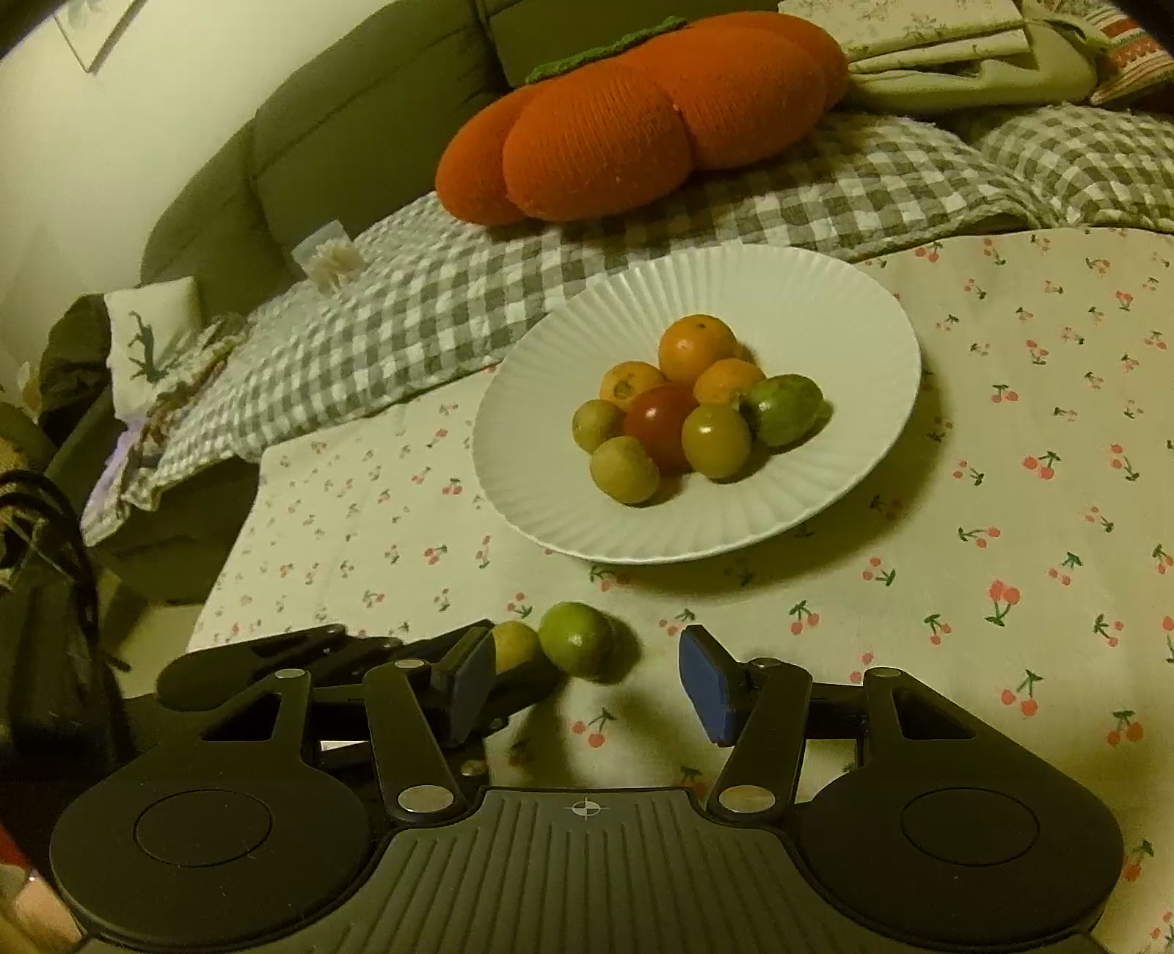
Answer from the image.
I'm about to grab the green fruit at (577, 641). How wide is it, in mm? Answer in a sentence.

The green fruit at (577, 641) is roughly 28 mm across.

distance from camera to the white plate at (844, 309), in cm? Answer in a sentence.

The z-distance from the camera to the white plate at (844, 309) is 22.9 cm.

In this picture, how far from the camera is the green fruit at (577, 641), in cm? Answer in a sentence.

Along the camera's viewing axis, the green fruit at (577, 641) is 19.4 cm out.

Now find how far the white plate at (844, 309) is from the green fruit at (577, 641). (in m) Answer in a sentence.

The straight-line distance between the green fruit at (577, 641) and the white plate at (844, 309) is 0.194 m.

